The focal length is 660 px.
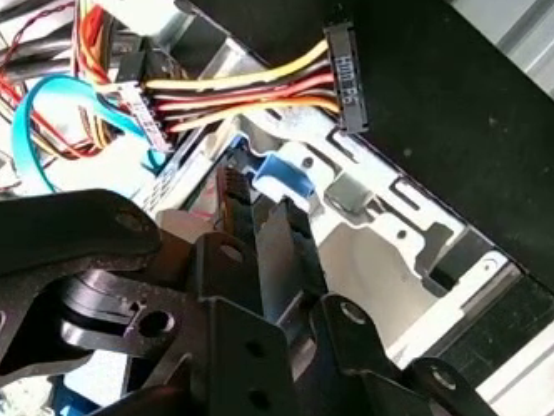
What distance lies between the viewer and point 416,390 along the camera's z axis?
11.7 cm

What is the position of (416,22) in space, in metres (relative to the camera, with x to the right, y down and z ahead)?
(0.031, -0.042, 0.158)

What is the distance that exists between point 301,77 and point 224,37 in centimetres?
2.3

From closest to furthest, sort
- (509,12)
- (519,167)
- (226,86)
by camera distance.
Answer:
1. (226,86)
2. (519,167)
3. (509,12)

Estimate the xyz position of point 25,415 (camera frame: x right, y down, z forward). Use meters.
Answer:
(-0.152, 0.125, 0.378)

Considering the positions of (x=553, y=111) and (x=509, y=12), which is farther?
(x=509, y=12)

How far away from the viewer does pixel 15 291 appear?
87mm

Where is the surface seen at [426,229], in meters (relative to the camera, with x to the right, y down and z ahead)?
(0.043, 0.007, 0.195)

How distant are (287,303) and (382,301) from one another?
126 millimetres

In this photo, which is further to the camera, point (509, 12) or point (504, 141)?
point (509, 12)

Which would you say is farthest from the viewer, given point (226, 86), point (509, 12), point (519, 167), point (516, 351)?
point (509, 12)

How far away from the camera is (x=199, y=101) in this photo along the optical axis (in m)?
0.15

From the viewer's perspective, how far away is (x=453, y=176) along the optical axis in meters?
0.17

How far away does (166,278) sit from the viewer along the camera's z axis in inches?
4.42

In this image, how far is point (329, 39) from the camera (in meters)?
0.14

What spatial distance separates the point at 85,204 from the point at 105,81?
0.218 feet

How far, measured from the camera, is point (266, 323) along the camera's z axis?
0.10m

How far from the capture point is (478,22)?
0.34 meters

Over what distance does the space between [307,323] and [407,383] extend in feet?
0.07

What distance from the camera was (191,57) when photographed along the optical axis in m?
0.16

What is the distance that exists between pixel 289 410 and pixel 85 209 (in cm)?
4.7

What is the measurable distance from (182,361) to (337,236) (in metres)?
0.24

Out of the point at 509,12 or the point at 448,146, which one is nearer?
the point at 448,146
